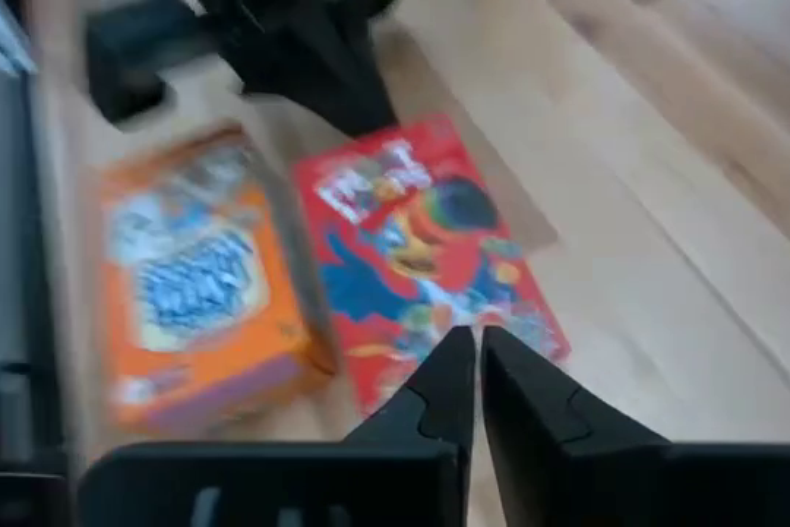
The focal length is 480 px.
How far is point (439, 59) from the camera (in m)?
0.291
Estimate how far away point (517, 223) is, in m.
0.232
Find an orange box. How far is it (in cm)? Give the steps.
Pixel: (215, 350)
Endpoints: (106, 315), (283, 253)
Apparent size = √((283 - 106)² + (315 - 253)²) = 188 px
Physical size ≈ 7.1 cm
Distance = focal length × physical size / apparent size = 480 × 7.1 / 188 = 18.1 cm
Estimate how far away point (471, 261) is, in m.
0.178
